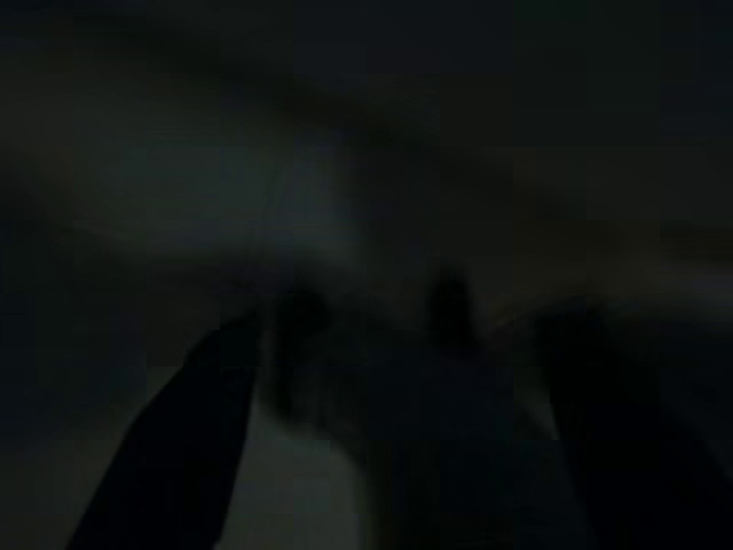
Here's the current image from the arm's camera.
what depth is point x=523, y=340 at about 109 mm
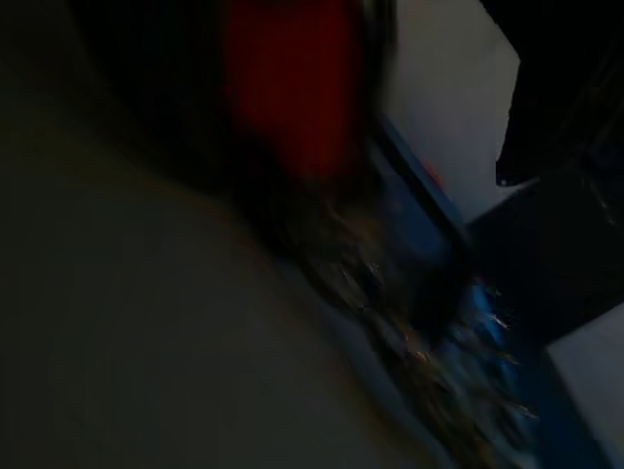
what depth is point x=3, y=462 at about 51 mm
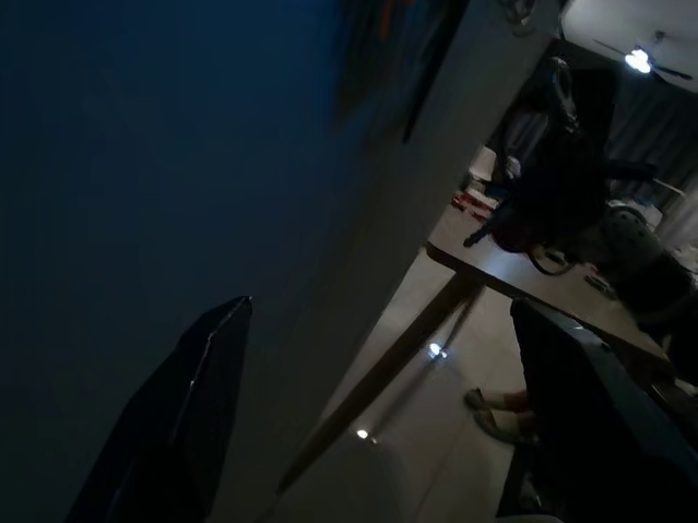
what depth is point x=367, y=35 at about 235 mm
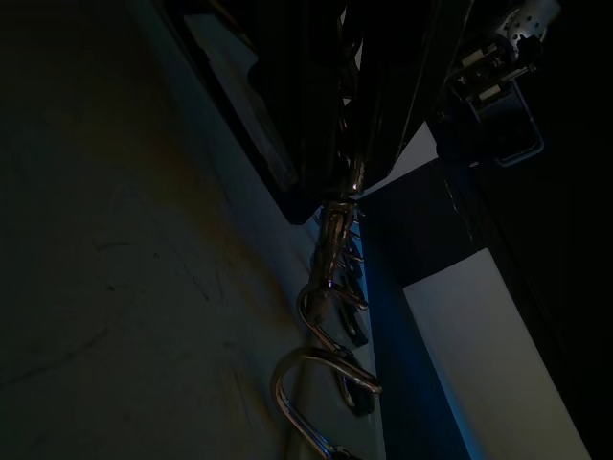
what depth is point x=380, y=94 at about 67 mm
